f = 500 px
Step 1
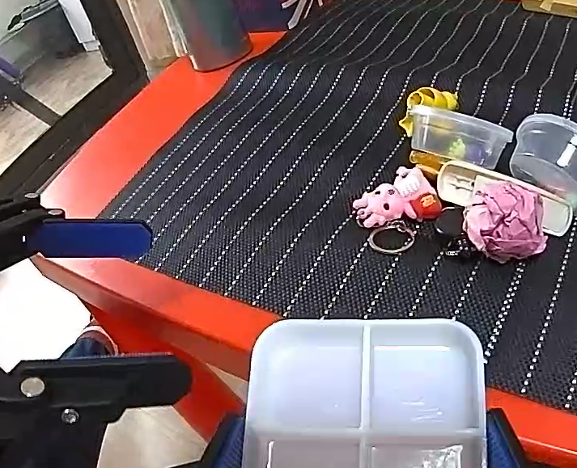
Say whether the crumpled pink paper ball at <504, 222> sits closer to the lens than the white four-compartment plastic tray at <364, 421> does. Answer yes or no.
no

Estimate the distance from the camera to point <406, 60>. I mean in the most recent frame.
roughly 40.2 centimetres

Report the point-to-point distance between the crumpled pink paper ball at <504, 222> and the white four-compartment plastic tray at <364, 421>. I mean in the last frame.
roughly 14.1 centimetres

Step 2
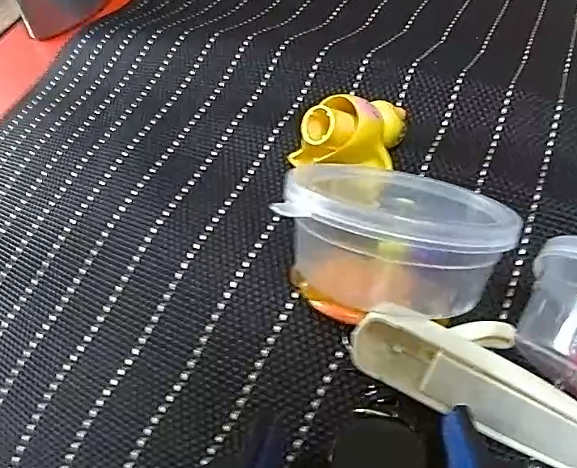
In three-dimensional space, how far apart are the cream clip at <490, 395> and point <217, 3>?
roughly 26.6 centimetres

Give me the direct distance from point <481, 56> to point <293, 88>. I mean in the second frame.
roughly 8.6 centimetres

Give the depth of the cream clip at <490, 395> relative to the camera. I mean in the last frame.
roughly 10.5 centimetres

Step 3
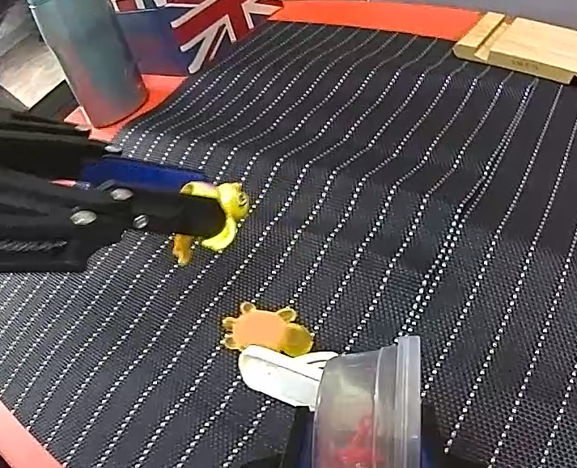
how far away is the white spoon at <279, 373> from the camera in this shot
roughly 21.2 centimetres

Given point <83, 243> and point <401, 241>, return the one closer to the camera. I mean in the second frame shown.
point <401, 241>

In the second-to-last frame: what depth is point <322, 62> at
roughly 20.9 centimetres

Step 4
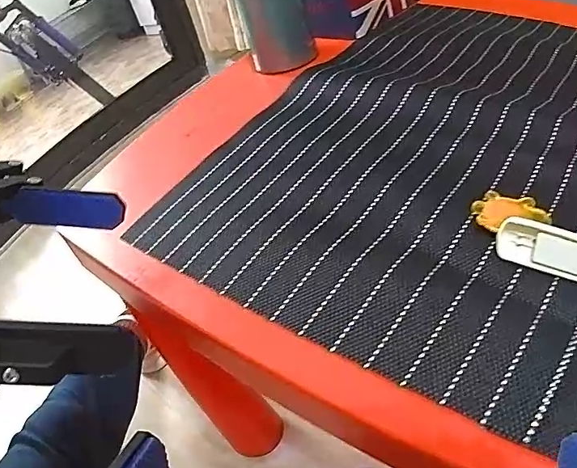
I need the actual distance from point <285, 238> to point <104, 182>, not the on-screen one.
roughly 21.5 centimetres

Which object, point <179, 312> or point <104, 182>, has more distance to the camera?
point <104, 182>

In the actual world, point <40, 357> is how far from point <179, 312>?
roughly 15.5 centimetres

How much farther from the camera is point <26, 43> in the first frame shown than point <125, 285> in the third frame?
221.5 centimetres

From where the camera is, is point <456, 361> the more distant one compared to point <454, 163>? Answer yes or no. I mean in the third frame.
no

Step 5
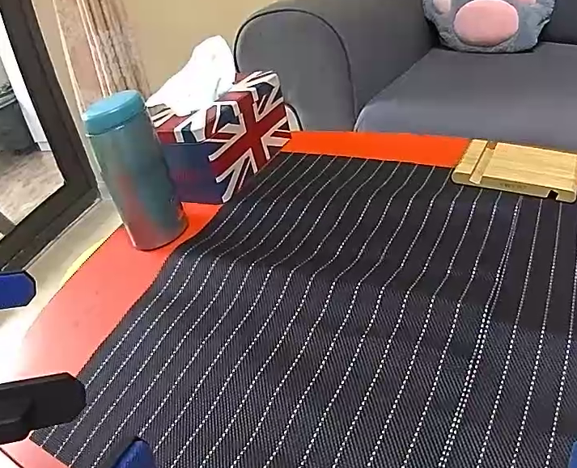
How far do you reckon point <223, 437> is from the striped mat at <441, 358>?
roughly 15.7 centimetres

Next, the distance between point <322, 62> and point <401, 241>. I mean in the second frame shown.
roughly 13.0 centimetres

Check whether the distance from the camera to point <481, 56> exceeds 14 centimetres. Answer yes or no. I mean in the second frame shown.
yes

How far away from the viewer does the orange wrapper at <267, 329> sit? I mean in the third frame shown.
roughly 23.1 centimetres

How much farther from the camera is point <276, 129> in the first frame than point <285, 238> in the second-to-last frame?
7.3 centimetres

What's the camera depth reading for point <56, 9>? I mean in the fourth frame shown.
roughly 251.7 centimetres

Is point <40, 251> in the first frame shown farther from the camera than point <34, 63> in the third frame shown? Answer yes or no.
no

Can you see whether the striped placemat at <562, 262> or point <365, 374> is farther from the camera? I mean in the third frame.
the striped placemat at <562, 262>

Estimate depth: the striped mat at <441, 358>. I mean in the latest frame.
roughly 31.7 centimetres

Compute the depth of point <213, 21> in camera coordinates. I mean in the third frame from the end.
roughly 46.8 centimetres

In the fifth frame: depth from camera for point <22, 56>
roughly 141.7 centimetres

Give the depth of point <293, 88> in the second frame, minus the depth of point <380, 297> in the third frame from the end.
-3.8 centimetres

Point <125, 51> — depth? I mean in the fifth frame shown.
roughly 141.2 centimetres

